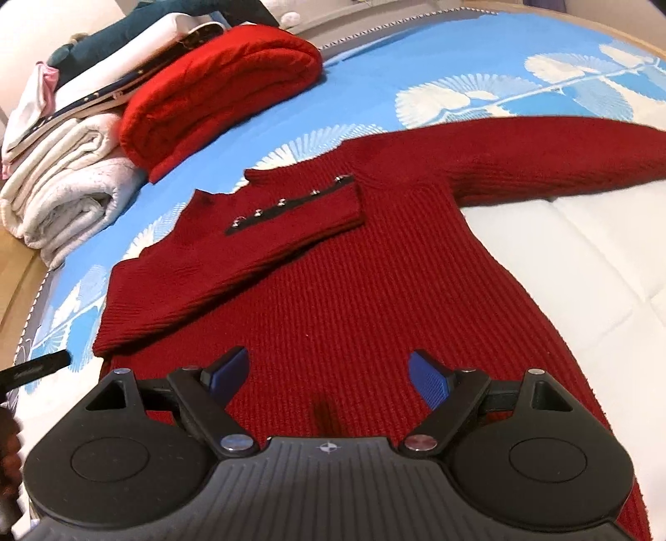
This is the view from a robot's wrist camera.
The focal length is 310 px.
Depth reading at the point at (x=494, y=78)? Tell me briefly. The depth at the point at (x=494, y=78) is 0.422 metres.
The dark red knit sweater located at (x=354, y=291) — depth? Answer in a sentence. Write "null" for anything that's not in the picture. The dark red knit sweater located at (x=354, y=291) sits 0.262 metres from the camera.
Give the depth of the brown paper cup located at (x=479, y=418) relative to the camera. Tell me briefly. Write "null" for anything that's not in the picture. null
Quick one: depth of the point at (x=469, y=92)? Answer in a sentence. Relative to the camera, the point at (x=469, y=92) sits at a depth of 0.415 metres.
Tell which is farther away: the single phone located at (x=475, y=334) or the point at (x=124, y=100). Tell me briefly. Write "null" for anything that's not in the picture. null
Can the camera see the bright red knit right now? yes
